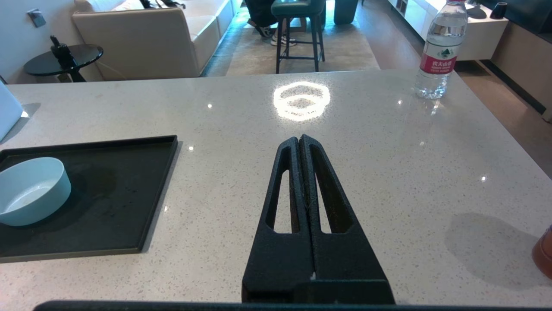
- Identify whichever of pixel [20, 87] and pixel [450, 209] lies farther from the camera. Reply in plain English.
- Pixel [20, 87] is farther.
- Identify whichever of pixel [123, 20] and pixel [294, 47] lies farther from the camera. Reply in plain English.
- Pixel [294, 47] is farther.
- Identify whichever of pixel [101, 75] and pixel [274, 49] lies farther from the camera. Reply in plain English.
- Pixel [274, 49] is farther.
- If I'm looking through this camera, how far away is pixel [303, 55]? Reply in plain English.
- 2.6 metres or so.
